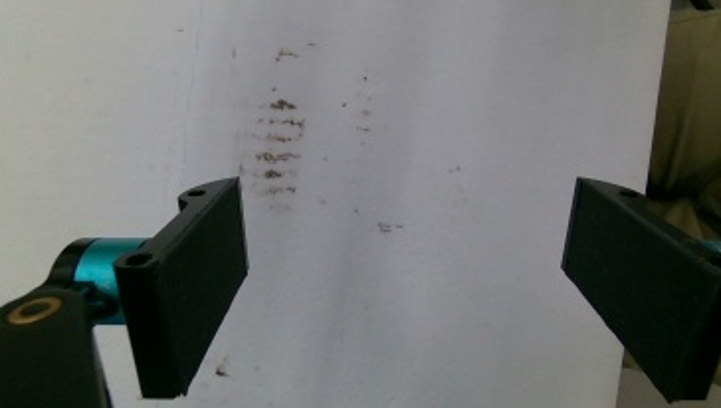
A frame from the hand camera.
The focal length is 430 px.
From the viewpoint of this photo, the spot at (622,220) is 87 mm away.
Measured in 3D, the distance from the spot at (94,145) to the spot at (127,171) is 29 mm.
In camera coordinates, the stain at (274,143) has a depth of 281 mm.
